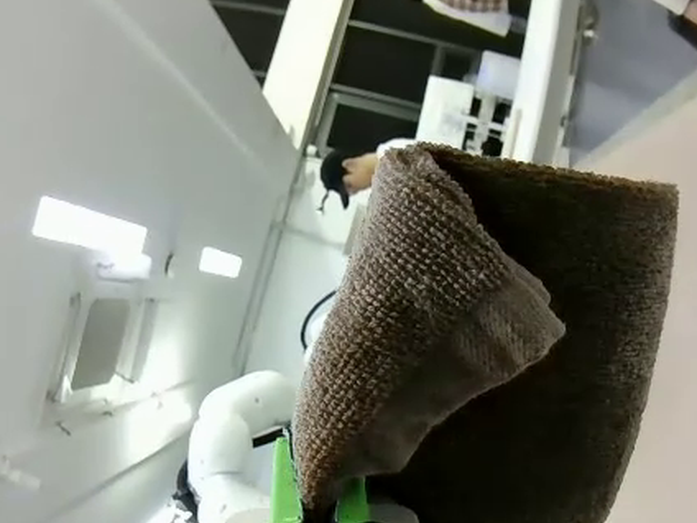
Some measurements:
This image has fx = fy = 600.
> Camera-to-cloth at (x=493, y=362) range? A rough figure will do. Answer in a sentence.
The cloth at (x=493, y=362) has a depth from the camera of 0.1 m.
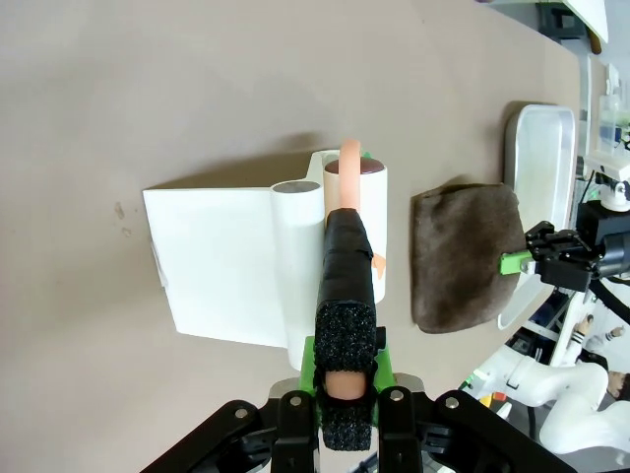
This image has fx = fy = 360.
> Camera-to-tray at (x=538, y=148) range? A rough figure will do. Answer in a sentence.
The tray at (x=538, y=148) has a depth from the camera of 0.5 m.
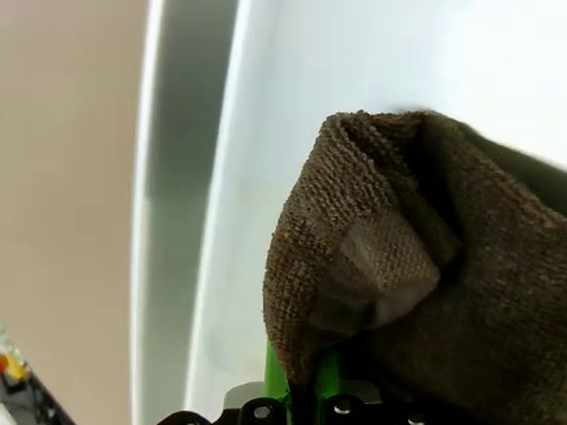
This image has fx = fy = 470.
> Camera-to-table at (x=36, y=151) range? A rough figure will do. Answer in a sentence.
The table at (x=36, y=151) has a depth from the camera of 0.3 m.
